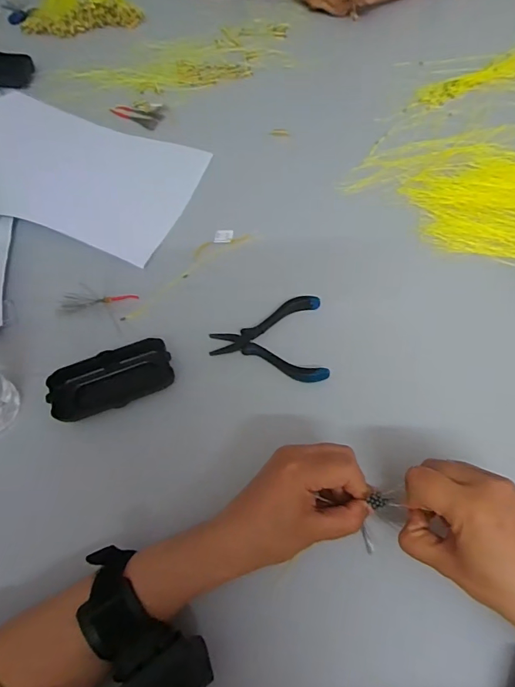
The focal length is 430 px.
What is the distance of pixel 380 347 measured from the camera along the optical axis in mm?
421

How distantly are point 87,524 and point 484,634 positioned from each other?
0.323m

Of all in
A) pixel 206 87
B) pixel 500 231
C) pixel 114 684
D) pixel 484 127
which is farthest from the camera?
pixel 206 87

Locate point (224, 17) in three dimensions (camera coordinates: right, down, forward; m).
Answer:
(-0.053, -0.530, 0.718)

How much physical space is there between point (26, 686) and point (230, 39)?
0.806 meters

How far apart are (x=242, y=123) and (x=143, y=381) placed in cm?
40.0

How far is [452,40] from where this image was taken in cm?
65.2

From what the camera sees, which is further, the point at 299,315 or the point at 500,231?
the point at 500,231

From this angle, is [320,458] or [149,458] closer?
[320,458]

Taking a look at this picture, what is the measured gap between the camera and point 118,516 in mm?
367

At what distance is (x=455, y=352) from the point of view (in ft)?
1.336

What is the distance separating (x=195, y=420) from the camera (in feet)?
1.289

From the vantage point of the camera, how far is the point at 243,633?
33.6cm

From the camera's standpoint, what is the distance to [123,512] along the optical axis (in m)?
0.368

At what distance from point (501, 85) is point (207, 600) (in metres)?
0.737

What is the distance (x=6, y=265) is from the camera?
0.478 m

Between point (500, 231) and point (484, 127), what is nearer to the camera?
point (500, 231)

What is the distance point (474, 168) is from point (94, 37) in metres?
0.614

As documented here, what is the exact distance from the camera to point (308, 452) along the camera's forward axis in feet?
0.970

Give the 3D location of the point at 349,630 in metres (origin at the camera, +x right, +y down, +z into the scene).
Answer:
(0.075, 0.233, 0.339)

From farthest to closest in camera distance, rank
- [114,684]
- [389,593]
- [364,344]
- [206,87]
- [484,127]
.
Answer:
[206,87], [484,127], [364,344], [389,593], [114,684]

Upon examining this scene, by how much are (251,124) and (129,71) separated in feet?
0.729

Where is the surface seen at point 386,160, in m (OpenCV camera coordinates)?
(0.163, -0.229, 0.544)
